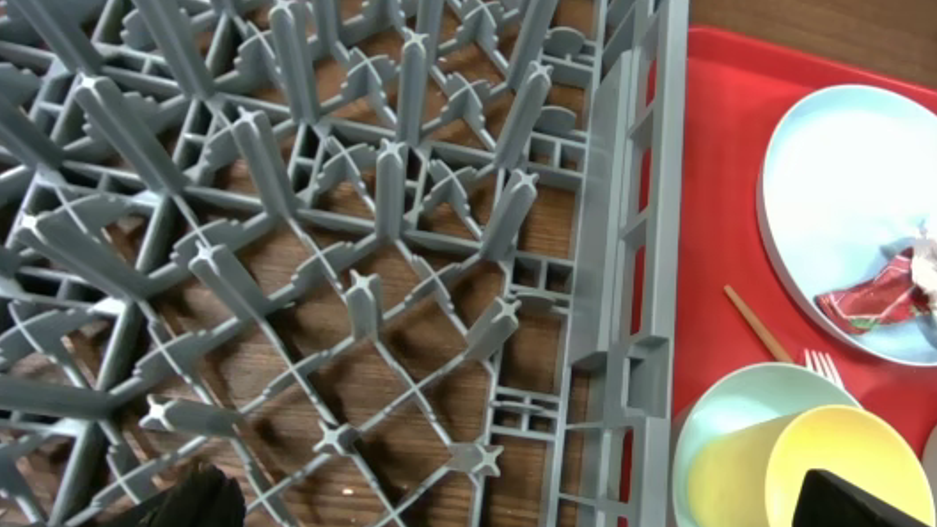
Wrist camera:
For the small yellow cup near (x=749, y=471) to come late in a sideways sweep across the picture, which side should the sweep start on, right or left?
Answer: left
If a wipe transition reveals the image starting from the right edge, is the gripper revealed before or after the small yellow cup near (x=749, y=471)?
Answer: after
